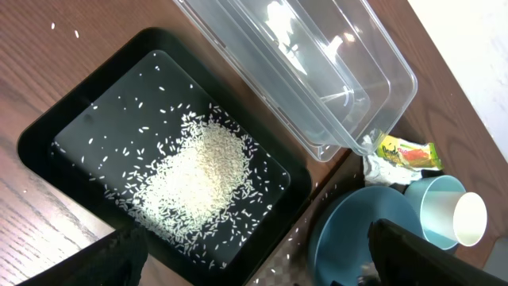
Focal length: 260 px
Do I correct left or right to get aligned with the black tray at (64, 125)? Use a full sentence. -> Aligning the TCP with the black tray at (64, 125) requires a shift to the left.
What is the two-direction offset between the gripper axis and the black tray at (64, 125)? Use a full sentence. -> To center the black tray at (64, 125) on the tool axis, the gripper moves 20.0 cm left and 2.9 cm down.
